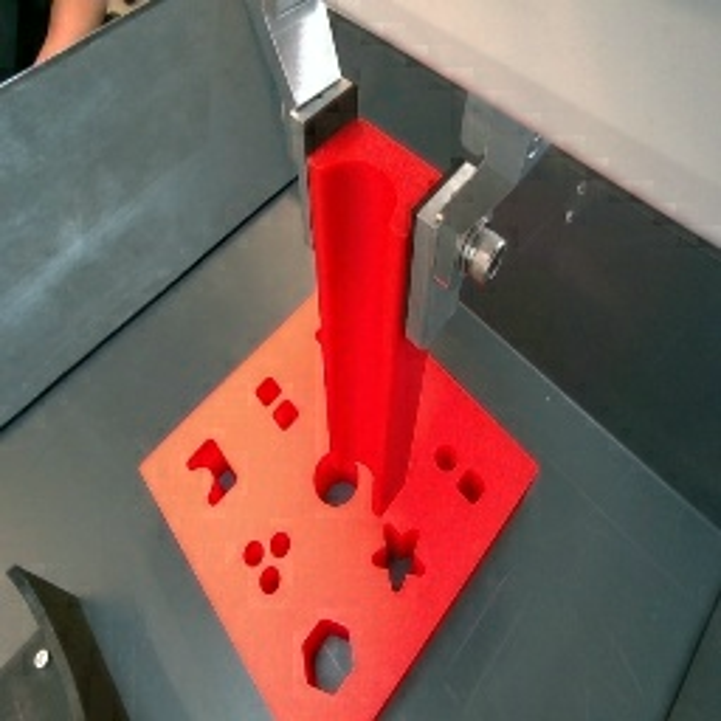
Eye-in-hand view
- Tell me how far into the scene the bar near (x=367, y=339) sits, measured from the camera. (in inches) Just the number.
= 6.4
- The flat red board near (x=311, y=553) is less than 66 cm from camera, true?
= yes
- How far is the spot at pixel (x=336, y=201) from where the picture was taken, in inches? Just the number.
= 5.1
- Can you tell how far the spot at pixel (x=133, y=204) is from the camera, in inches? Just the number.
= 19.1
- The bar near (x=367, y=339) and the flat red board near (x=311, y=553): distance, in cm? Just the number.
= 19.6
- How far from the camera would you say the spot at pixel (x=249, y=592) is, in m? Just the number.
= 0.310
